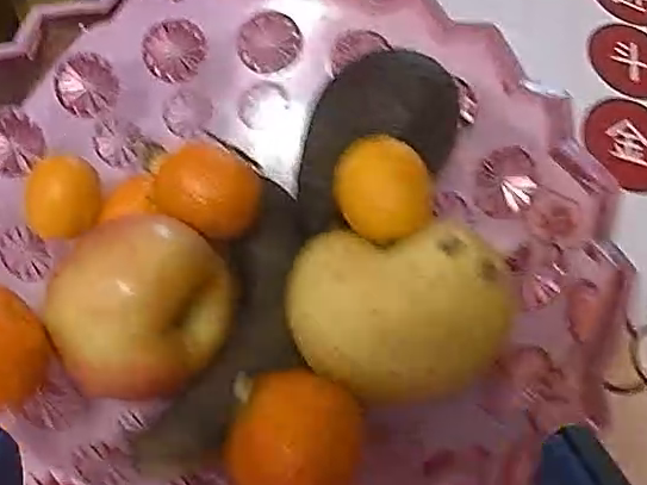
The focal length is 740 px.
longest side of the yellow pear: 2.7 in
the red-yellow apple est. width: 2.5 in
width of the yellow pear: 1.9 in
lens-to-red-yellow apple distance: 8.9 in
